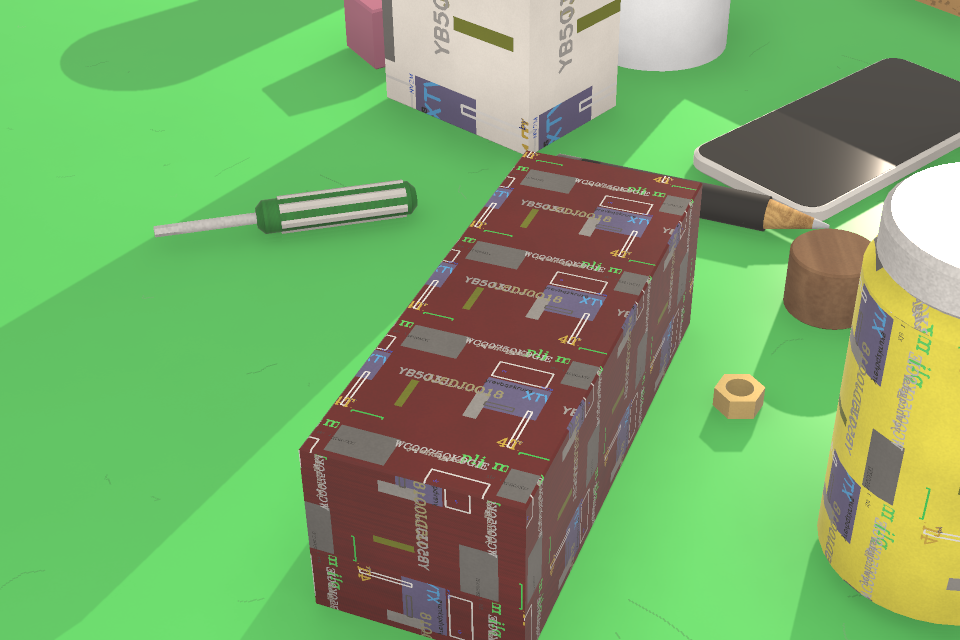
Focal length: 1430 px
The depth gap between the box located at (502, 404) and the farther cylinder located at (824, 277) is 0.124 m.
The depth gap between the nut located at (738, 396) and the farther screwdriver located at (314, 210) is 0.101 m.
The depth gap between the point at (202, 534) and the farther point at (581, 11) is 0.188 m.
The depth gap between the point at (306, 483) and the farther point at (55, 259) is 0.193 m.
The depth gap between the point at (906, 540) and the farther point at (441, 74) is 0.273 m.
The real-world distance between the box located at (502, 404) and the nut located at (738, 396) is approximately 0.126 m.
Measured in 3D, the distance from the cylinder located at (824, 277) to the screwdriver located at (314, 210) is 0.217 m.
